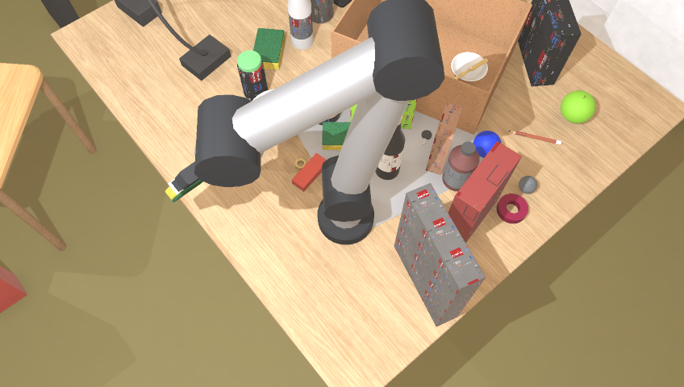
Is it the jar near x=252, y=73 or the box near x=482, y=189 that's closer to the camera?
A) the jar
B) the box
B) the box
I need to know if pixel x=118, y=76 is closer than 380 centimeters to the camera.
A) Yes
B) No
A) Yes
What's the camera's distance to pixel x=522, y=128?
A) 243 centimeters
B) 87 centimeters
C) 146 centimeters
C) 146 centimeters
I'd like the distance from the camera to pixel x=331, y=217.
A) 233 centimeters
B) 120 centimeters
B) 120 centimeters
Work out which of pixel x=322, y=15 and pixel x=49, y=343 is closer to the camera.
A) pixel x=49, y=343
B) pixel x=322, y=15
B) pixel x=322, y=15
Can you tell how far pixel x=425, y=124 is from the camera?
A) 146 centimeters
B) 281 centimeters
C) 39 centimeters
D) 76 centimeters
A) 146 centimeters
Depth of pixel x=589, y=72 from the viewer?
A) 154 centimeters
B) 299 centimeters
A) 154 centimeters
